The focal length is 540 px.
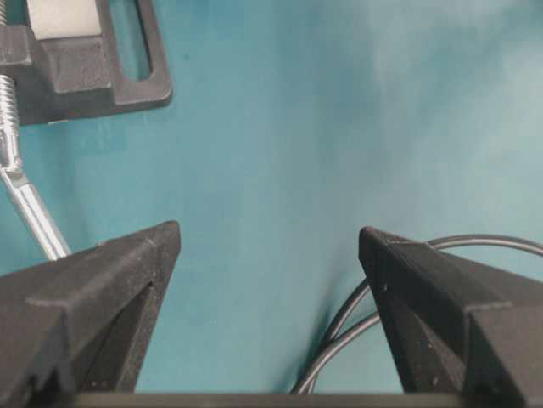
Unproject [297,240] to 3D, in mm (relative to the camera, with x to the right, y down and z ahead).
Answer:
(19, 21, 295)

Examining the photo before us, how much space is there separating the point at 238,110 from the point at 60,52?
100 mm

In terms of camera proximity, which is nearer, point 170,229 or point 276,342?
point 170,229

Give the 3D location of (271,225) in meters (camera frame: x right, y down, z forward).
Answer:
(0.005, 0.013, 0.294)

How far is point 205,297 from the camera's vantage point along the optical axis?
0.274 m

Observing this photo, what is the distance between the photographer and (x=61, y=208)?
272 millimetres

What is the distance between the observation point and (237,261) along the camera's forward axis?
284 mm

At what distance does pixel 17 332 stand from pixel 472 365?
79 millimetres

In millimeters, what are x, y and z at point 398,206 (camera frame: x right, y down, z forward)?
(80, 4, 316)

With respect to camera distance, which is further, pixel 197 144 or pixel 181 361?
pixel 197 144

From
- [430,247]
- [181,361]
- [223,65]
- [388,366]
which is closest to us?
[430,247]

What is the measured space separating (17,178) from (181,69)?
120mm

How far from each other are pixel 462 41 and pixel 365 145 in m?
0.115

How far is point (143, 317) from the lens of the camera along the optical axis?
136mm

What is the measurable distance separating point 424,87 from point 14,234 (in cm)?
25.7

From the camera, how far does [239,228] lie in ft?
0.951

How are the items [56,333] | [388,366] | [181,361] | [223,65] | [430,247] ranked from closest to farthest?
[56,333] < [430,247] < [181,361] < [388,366] < [223,65]

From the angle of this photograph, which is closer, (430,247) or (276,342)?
(430,247)

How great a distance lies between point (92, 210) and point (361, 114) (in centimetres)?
16.8

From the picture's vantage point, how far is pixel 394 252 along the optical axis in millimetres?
134

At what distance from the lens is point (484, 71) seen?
0.363 meters

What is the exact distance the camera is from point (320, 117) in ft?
1.058

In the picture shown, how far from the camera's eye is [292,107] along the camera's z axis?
321mm
